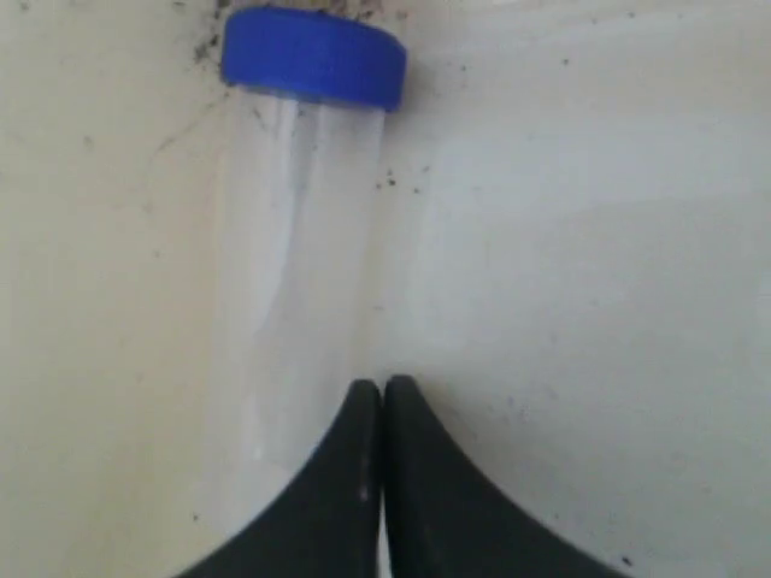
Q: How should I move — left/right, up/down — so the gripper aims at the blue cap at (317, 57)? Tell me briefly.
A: About 1.3 cm to the left and 7.1 cm up.
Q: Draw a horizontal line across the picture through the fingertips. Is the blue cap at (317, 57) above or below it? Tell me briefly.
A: In the picture, the blue cap at (317, 57) is above the fingertips.
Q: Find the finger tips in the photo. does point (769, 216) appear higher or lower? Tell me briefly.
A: Point (769, 216) is higher in the photo.
